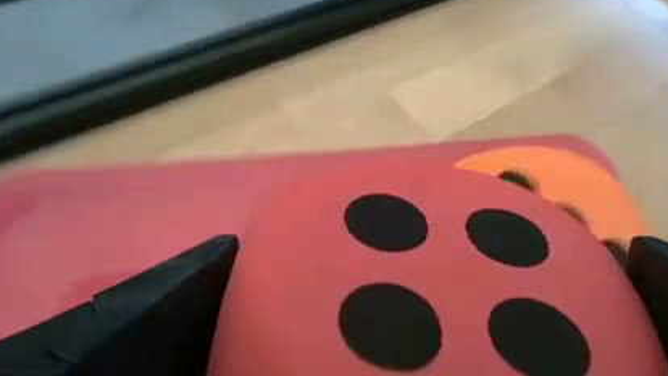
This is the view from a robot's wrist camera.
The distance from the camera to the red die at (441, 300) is 3.1 inches.
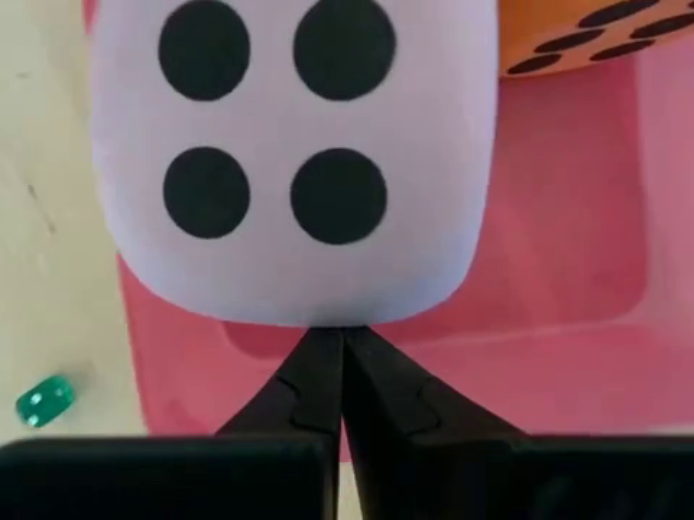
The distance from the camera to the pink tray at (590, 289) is 7.7 inches.
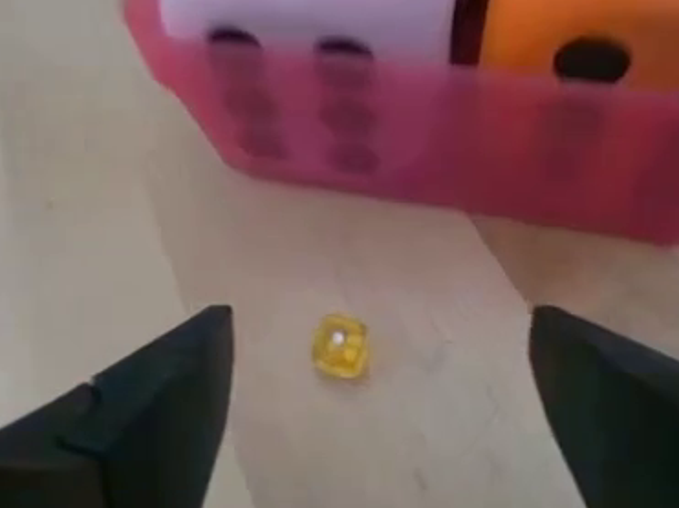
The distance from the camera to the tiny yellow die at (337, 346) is 6.7 inches.
